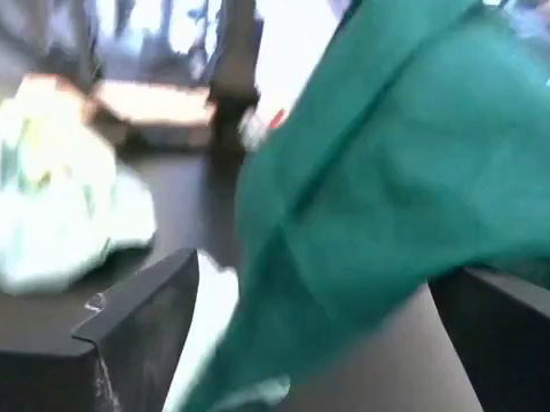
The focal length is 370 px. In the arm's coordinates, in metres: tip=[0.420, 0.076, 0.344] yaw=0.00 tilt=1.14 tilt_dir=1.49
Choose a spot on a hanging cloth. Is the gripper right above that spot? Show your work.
Hanging cloth: pixel (415, 172)
Spot straight below the gripper: (324, 269)
Offset right in the picture ≈ 0.018 m
Offset up in the picture ≈ 0.013 m
Picture right, in the arm's axes = (cos(yaw), sin(yaw)) = (cos(0.00), sin(0.00)) = (1.000, 0.000)
Picture up, in the arm's axes = (-sin(yaw), cos(yaw)) = (0.000, 1.000)
Move = offset right · picture right + offset up · picture up = 0.018 · (1.000, 0.000) + 0.013 · (0.000, 1.000) = (0.018, 0.013) m
New position = tip + move = (0.420, 0.076) + (0.018, 0.013) = (0.438, 0.089) m
Length of the move = √(0.018² + 0.013²) = 0.022 m
Lined up (within 0.02 m)? 0.022 ≥ 0.02, so no
